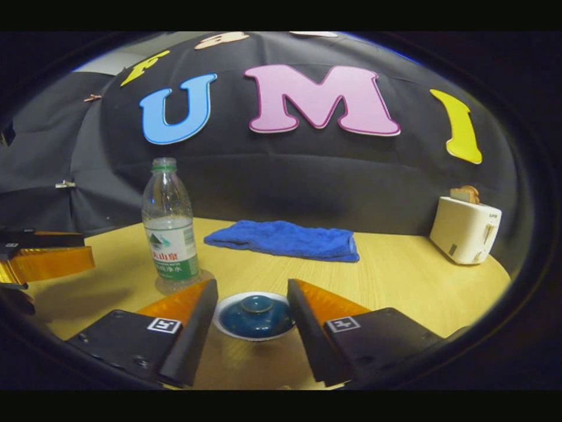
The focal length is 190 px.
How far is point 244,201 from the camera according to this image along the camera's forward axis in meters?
0.55

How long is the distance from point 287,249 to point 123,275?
35.4 centimetres

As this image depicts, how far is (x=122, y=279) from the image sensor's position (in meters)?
0.23

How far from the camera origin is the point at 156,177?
0.17 metres

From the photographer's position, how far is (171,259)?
18.5 centimetres

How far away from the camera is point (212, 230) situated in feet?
1.72

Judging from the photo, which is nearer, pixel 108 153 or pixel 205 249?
pixel 205 249

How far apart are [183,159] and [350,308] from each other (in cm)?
62.3

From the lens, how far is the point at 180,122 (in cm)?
48.4

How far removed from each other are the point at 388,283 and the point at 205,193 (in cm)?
56.7

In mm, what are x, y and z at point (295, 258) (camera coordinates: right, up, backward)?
(33, -112, -376)

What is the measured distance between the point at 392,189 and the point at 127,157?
97.6cm

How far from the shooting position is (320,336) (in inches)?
2.75

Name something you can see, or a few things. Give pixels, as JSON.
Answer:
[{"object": "blue lid", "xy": [256, 313]}]

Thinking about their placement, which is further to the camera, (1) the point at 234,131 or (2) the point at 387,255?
(1) the point at 234,131

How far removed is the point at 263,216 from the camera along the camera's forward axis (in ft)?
1.83

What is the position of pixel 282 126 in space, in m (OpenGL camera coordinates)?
(0.011, 0.246, -0.440)

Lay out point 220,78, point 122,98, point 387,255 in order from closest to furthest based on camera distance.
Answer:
point 387,255 < point 220,78 < point 122,98
